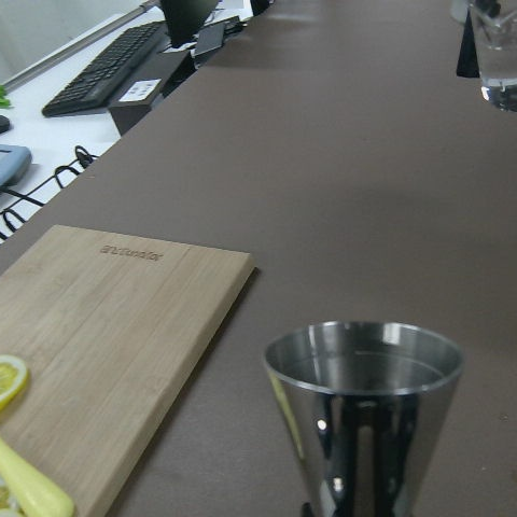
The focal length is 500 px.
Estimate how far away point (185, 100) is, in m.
0.755
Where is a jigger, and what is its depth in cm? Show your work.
Location: (355, 449)
Endpoints: (284, 419), (444, 419)
Size in pixels = 444 - 284 = 160 px
Actual size ≈ 3.9 cm
Depth = focal length · actual size / size in pixels = 500 · 3.9 / 160 = 12.2 cm
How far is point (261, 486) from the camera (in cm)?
31.8
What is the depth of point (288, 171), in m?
0.574
